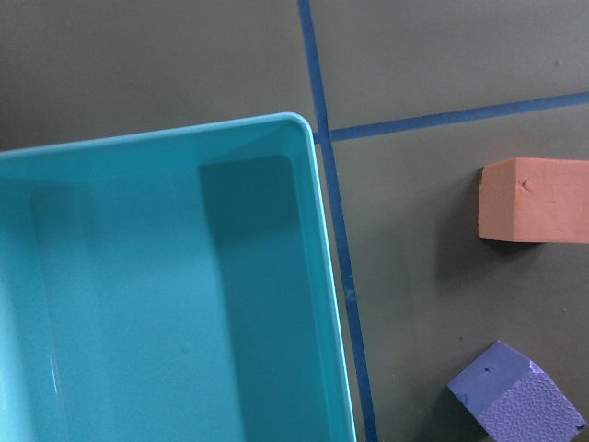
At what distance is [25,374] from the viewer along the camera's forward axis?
1.111 ft

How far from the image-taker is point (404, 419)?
0.374m

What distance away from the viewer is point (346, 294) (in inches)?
14.57

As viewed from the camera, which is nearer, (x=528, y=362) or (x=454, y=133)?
(x=528, y=362)

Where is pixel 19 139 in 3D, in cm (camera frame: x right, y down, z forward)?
(-23.3, -7.1, 36.1)

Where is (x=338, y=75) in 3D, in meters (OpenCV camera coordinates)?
(0.037, -0.125, 0.365)

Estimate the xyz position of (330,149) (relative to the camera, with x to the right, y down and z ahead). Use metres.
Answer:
(0.031, -0.063, 0.367)

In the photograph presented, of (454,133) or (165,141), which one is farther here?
(454,133)

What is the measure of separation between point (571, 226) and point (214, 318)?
288 mm

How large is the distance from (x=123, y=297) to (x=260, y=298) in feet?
0.383

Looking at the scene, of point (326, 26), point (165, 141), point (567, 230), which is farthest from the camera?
point (326, 26)

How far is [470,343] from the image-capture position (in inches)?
14.68

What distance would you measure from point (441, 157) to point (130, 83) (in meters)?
0.273

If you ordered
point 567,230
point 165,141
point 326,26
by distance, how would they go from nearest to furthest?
point 165,141, point 567,230, point 326,26

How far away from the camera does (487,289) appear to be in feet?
1.220

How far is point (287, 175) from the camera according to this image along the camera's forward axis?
364 mm

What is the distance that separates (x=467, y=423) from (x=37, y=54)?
48.8 cm

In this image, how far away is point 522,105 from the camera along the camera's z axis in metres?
0.369

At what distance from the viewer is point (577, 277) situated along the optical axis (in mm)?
373

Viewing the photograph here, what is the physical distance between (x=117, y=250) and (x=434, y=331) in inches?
11.11

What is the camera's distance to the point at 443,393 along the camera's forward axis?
0.374 m

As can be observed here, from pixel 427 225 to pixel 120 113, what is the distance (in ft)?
0.916
